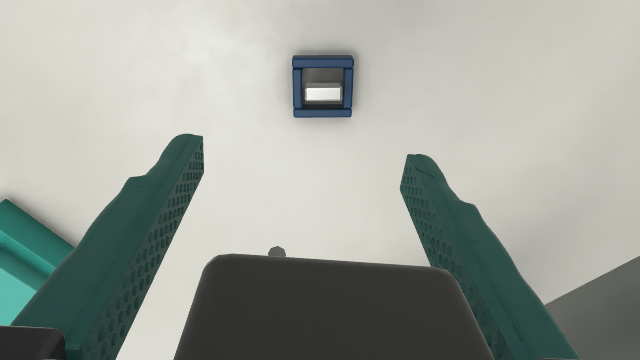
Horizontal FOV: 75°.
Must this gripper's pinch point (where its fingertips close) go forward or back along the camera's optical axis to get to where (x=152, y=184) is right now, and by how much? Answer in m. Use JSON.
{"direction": "back", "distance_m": 0.046}

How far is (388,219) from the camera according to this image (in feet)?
1.393

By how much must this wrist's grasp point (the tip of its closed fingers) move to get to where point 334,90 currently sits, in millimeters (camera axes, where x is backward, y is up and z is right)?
(-160, 64, 17)

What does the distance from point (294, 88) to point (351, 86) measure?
0.047 m

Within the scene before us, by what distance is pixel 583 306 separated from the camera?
3.030 ft

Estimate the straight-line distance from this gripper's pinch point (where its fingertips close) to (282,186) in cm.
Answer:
23.6

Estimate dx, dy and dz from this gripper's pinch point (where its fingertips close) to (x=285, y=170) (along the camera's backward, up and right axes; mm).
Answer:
(-225, 2, -27)

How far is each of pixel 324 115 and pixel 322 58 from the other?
0.156 feet

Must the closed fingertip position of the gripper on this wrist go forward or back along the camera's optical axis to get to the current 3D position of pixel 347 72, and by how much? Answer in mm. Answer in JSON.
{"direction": "forward", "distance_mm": 168}

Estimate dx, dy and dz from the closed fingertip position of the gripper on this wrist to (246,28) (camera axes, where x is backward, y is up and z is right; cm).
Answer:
(-16.3, 11.4, -5.3)

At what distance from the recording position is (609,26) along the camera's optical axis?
34.0 cm

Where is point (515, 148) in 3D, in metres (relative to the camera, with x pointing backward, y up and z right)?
(-0.391, 0.030, 0.184)

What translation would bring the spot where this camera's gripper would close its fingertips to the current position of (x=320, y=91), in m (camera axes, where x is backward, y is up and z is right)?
(-0.160, 0.063, 0.006)

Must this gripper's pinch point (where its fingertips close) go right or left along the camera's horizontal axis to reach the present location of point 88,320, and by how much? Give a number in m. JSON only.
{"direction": "left", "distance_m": 0.038}

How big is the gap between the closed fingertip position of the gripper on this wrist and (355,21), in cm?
20.6

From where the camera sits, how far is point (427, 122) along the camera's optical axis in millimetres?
375

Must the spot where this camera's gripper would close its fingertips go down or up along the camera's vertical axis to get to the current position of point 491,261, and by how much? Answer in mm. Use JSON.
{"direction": "down", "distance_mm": 28}

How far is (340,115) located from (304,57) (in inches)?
2.22

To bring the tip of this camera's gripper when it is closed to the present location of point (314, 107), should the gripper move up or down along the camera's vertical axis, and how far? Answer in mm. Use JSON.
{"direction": "up", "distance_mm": 55}

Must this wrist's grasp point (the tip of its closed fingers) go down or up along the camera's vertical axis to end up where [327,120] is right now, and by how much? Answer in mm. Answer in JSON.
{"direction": "up", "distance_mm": 46}
